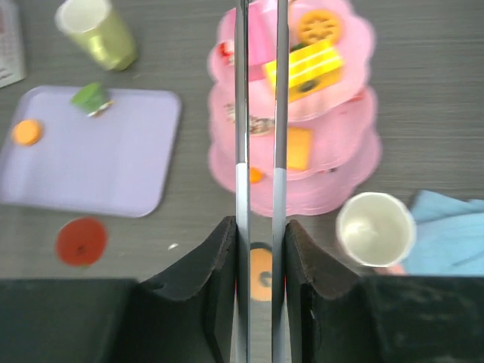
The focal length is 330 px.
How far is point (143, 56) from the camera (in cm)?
60.2
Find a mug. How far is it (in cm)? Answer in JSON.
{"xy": [89, 20], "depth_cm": 51.8}
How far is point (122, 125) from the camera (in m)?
0.562
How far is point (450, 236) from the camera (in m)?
0.407
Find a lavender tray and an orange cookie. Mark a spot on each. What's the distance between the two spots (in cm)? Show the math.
Lavender tray: pixel (93, 169), depth ≈ 54.6 cm
Orange cookie: pixel (321, 23), depth ≈ 30.9 cm
Difference in the image plane ≈ 36.5 cm
Depth difference = 54.6 − 30.9 = 23.7 cm
Straight-line distance = √(difference in the image plane² + depth difference²) = √(36.5² + 23.7²) = 43.5 cm
